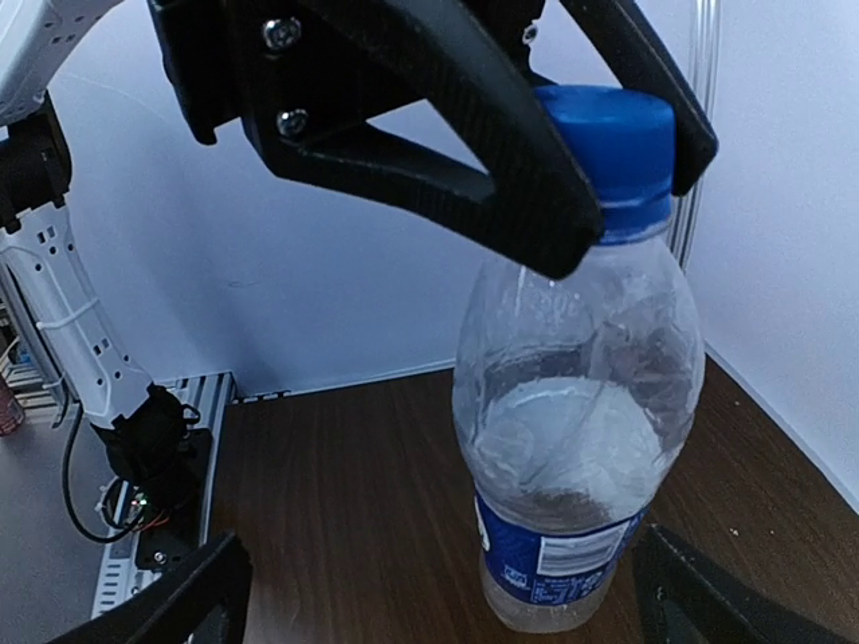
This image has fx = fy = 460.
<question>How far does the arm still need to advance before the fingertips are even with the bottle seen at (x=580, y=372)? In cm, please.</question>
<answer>0.6 centimeters</answer>
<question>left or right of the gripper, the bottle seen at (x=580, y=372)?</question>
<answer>right</answer>
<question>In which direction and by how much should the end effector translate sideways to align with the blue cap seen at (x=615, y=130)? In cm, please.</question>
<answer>right by 2.3 centimeters</answer>
